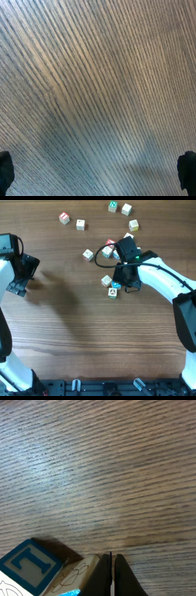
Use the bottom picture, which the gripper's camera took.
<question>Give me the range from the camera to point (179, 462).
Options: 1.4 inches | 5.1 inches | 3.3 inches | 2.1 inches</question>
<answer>3.3 inches</answer>
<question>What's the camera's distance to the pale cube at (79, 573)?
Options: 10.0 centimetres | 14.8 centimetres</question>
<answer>10.0 centimetres</answer>
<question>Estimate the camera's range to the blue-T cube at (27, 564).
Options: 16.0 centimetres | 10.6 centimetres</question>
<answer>10.6 centimetres</answer>
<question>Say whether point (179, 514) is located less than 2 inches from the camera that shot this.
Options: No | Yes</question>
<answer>No</answer>
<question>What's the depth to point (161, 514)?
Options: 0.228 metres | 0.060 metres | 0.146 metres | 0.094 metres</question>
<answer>0.094 metres</answer>
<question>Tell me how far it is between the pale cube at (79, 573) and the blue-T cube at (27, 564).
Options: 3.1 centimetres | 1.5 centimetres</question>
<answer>3.1 centimetres</answer>
